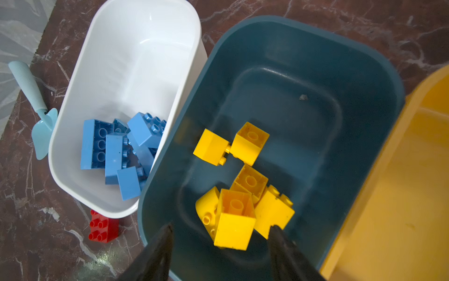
[request] What move in the plane perpendicular to the gripper's axis makes the tool tip face the teal tub at column 364, row 72 head-on? A rough figure will do.
[reply] 126 mm to the right, 76 mm up
[request] How far apart are the fingertips and the white tub at column 135, row 48? A rough figure will do.
[reply] 285 mm
[request] distance from fingertips to the yellow brick at column 234, row 218? A rough figure will do.
[reply] 54 mm
[request] Please report the left/right offset of the yellow tub at column 400, row 170 from the gripper. A rough figure will do.
[reply] 188 mm to the right
[request] Would you say the blues at column 114, row 150 is left or right of the gripper?
[reply] Left
